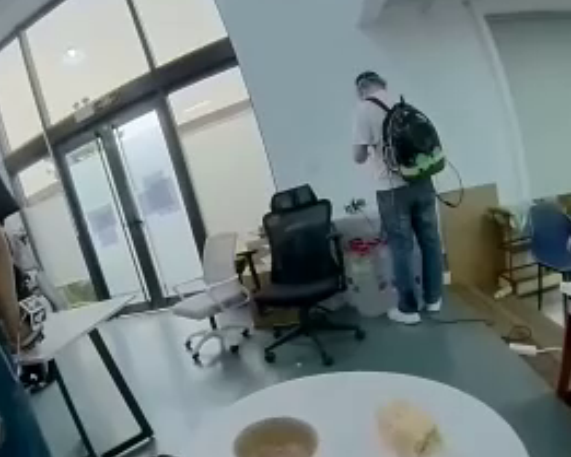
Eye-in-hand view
Between the spot at column 110, row 173 and the spot at column 254, row 36, what's the distance? The 3D distance between the spot at column 110, row 173 and the spot at column 254, row 36 comes to 2.13 m.
Is the bowl further back in the scene than the spot at column 344, row 79? No
